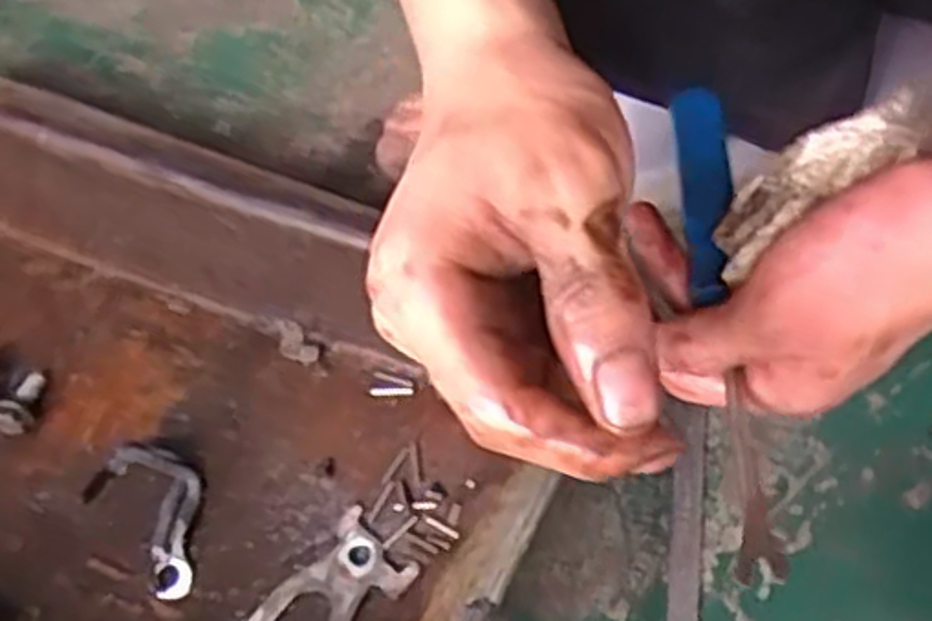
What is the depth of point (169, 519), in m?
0.442
